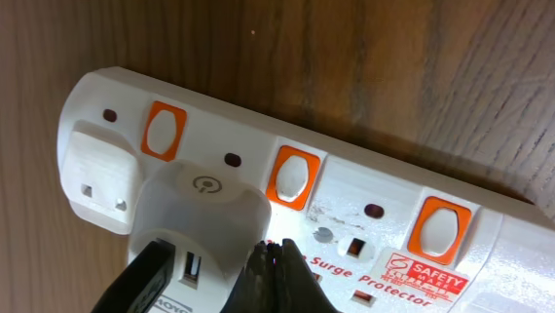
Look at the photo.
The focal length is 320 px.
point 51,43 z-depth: 148 millimeters
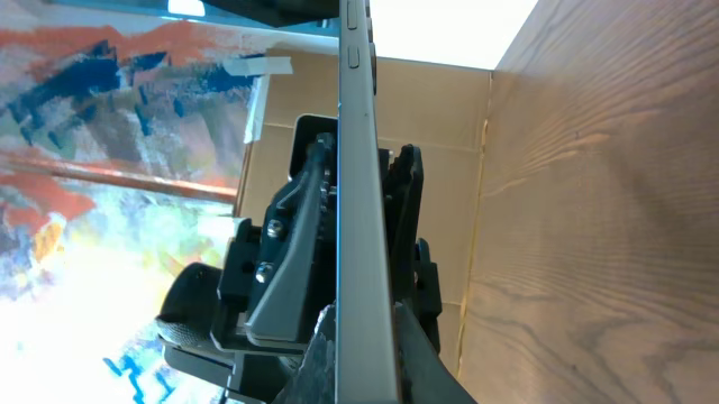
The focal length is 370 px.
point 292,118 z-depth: 916 millimeters
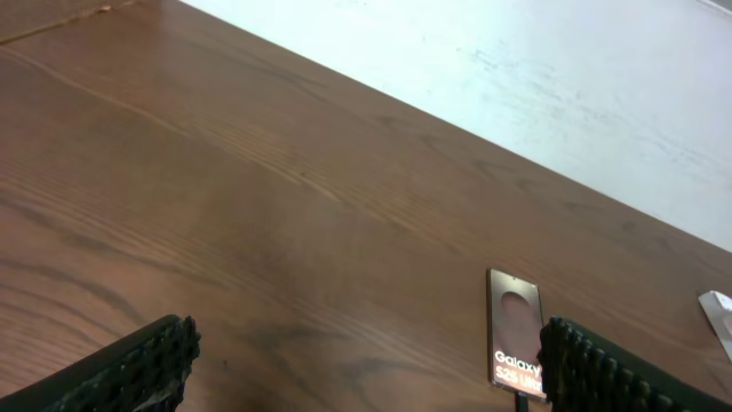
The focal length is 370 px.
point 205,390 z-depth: 318 millimeters
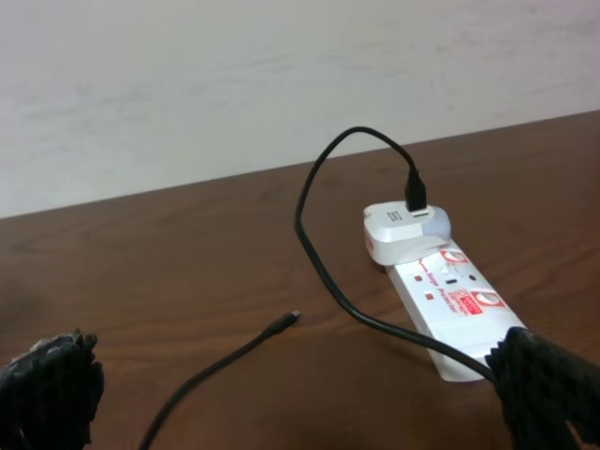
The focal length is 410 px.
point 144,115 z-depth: 550 millimeters
